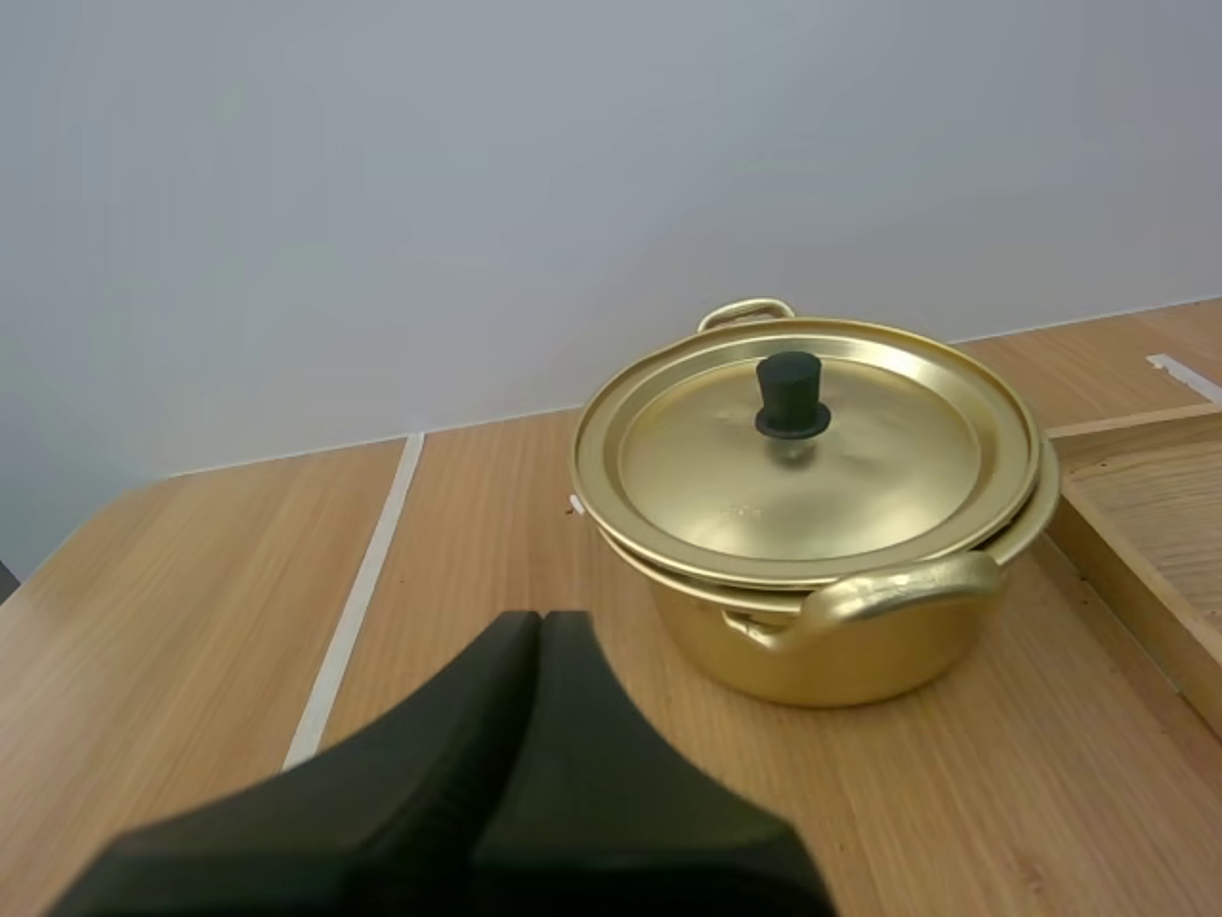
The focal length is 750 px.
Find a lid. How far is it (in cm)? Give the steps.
Pixel: (783, 453)
Edges: (575, 452), (1037, 452)
Span in pixels = 1037 - 575 = 462 px
True span: about 16.3 cm
Distance = focal length * true span / span in pixels = 750 * 16.3 / 462 = 26.5 cm
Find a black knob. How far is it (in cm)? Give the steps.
Pixel: (795, 415)
Edges: (793, 352), (793, 438)
Span in pixels = 438 - 352 = 86 px
True span: about 3.1 cm
Distance = focal length * true span / span in pixels = 750 * 3.1 / 86 = 27.0 cm
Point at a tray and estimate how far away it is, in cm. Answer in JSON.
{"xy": [1138, 516], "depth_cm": 30.6}
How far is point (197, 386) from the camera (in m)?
0.476
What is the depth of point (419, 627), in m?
0.334
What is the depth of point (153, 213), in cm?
41.7
